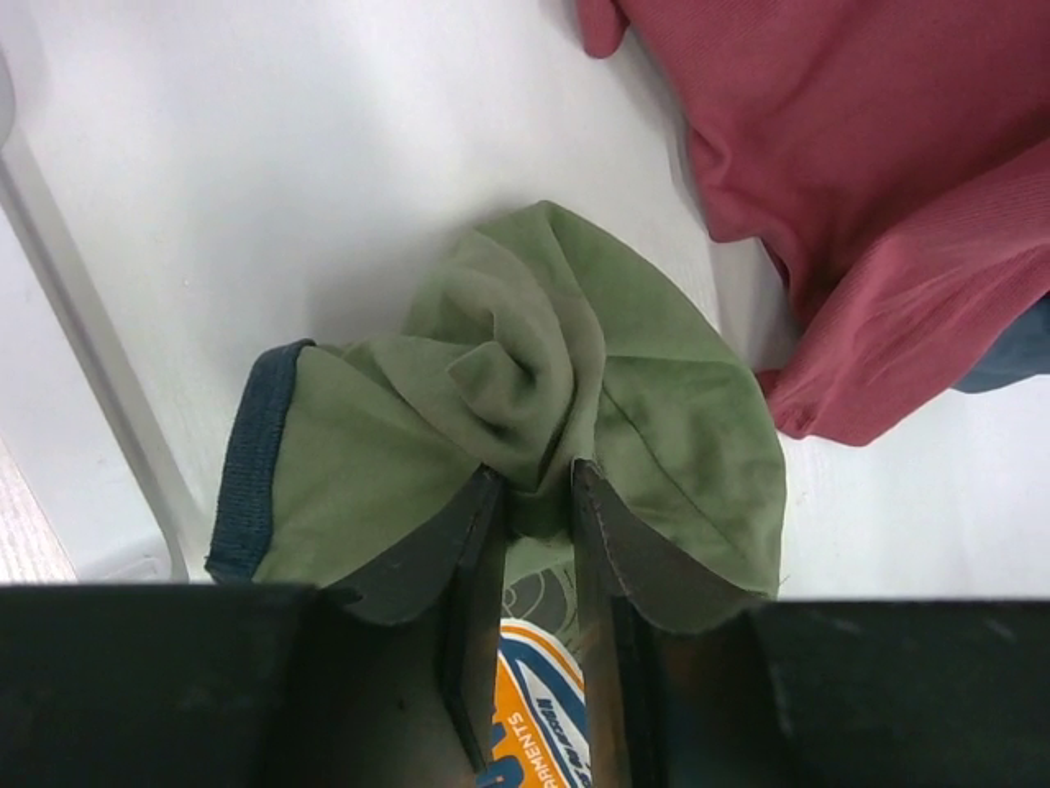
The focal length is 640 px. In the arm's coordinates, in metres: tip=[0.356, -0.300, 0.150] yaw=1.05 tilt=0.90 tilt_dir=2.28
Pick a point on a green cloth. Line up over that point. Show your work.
Green cloth: pixel (542, 370)
Spot straight below the gripper: (532, 475)
Offset right in the image ≈ 0.005 m
Offset up in the image ≈ 0.025 m
Image right, in the arm's axes = (cos(yaw), sin(yaw)) = (cos(1.05), sin(1.05)) = (0.498, 0.867)
Image up, in the arm's axes = (-sin(yaw), cos(yaw)) = (-0.867, 0.498)
Move = offset right × image right + offset up × image up = 0.005 × (0.498, 0.867) + 0.025 × (-0.867, 0.498) = (-0.019, 0.017) m
Goal = tip + move = (0.356, -0.300) + (-0.019, 0.017) = (0.337, -0.283) m
Distance to move = √((-0.019)² + 0.017²) = 0.025 m
Lined up already (within 0.02 m)? 0.025 ≥ 0.02, so no
